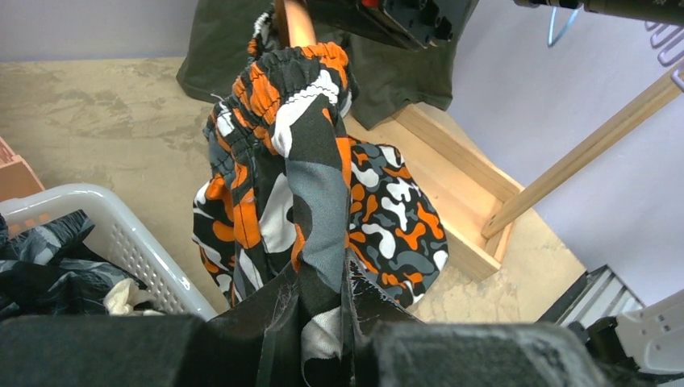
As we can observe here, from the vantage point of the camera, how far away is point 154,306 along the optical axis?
318 mm

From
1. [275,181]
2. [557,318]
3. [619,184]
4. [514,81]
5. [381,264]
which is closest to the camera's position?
[275,181]

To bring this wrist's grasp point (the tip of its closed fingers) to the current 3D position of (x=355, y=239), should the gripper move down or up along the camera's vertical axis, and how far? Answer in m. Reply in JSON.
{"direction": "down", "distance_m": 0.036}

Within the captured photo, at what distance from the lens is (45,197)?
30.3cm

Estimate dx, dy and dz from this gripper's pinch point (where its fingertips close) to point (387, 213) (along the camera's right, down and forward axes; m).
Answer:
(0.069, 0.000, 0.380)

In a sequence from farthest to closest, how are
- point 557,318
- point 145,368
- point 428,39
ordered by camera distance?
1. point 557,318
2. point 428,39
3. point 145,368

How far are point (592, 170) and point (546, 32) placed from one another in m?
0.288

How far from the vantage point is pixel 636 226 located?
0.653 metres

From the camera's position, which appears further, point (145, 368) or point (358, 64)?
point (358, 64)

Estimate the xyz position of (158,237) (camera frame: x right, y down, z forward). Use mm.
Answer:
(-233, 50, 425)

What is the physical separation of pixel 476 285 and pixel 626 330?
0.648ft

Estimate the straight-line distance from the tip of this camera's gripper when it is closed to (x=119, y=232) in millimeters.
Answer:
270

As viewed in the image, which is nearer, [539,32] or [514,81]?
[539,32]

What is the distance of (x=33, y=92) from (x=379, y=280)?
54.6 centimetres

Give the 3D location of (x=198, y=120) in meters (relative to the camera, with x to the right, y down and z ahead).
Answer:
(-0.239, -0.123, 0.556)

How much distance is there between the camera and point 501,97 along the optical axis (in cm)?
78.1

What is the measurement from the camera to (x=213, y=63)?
541 mm

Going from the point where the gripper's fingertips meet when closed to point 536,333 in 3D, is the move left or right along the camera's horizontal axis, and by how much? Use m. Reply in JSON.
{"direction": "right", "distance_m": 0.026}

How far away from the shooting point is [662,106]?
412mm

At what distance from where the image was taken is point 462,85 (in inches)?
33.00

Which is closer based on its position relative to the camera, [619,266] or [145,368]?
[145,368]

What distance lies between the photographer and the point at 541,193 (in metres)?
0.537

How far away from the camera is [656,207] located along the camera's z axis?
620 millimetres

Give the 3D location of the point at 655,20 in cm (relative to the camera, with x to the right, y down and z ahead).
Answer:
(10.3, -5.9, 11.5)

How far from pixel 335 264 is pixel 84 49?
25.36 inches

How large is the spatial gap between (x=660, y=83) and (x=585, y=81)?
270mm

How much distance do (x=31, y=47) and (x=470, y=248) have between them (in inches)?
28.05
